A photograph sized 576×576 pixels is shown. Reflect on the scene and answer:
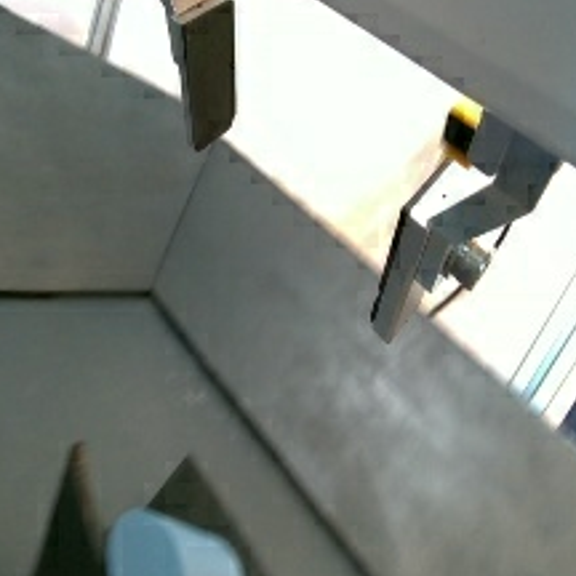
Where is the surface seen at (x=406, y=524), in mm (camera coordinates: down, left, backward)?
(156, -104, -370)

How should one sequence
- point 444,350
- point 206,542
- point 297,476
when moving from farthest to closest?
point 444,350 → point 297,476 → point 206,542

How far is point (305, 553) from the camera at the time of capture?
344mm

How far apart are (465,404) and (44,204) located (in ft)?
1.441

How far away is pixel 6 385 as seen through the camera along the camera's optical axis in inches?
11.70

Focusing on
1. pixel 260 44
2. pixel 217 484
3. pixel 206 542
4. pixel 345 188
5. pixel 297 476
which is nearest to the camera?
pixel 206 542

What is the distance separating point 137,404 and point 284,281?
20.2 cm

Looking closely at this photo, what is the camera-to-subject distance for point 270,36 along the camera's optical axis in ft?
2.233

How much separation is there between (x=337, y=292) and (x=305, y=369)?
84 millimetres

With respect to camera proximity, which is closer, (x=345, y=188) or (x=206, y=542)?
(x=206, y=542)

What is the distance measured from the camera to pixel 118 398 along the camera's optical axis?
35.2cm

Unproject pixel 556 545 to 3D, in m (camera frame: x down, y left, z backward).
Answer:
(0.163, -0.226, -0.361)

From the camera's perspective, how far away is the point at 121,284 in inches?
18.12

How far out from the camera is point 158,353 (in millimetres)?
431

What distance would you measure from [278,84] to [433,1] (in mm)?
635

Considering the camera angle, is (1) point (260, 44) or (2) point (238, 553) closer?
(2) point (238, 553)

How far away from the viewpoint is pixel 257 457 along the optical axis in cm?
39.8

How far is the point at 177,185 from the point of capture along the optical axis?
0.544 metres

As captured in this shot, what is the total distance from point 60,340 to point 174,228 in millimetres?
202

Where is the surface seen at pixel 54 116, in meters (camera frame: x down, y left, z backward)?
(-0.131, 0.237, -0.410)

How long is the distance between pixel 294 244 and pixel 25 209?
0.954 feet

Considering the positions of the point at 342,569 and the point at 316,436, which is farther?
the point at 316,436

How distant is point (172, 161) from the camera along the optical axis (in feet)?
1.765
